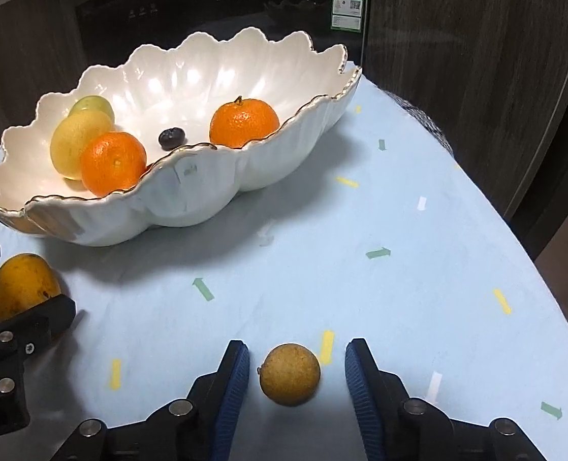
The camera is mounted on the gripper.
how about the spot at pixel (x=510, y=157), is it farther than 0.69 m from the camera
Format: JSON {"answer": false}
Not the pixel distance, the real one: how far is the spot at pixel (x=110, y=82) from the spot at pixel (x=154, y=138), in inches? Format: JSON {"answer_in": 4.2}
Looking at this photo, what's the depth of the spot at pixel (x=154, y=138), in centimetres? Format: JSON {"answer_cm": 25.0}
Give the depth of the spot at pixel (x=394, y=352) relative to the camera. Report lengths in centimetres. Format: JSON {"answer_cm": 12.0}
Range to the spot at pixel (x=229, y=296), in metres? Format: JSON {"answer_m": 0.146}
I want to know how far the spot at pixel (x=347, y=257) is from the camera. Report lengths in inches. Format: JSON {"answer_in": 6.2}
